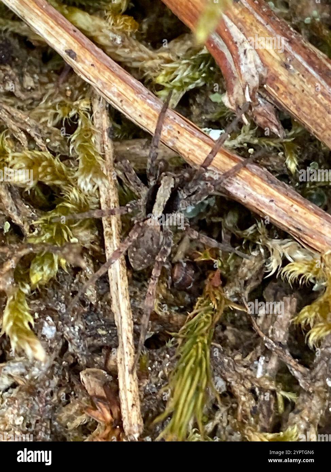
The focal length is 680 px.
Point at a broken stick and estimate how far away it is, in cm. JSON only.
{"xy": [118, 285], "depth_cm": 7.3}
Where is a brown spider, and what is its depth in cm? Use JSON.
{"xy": [158, 215], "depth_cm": 7.7}
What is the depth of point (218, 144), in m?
0.07
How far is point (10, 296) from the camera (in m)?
0.07
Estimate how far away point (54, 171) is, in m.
0.07
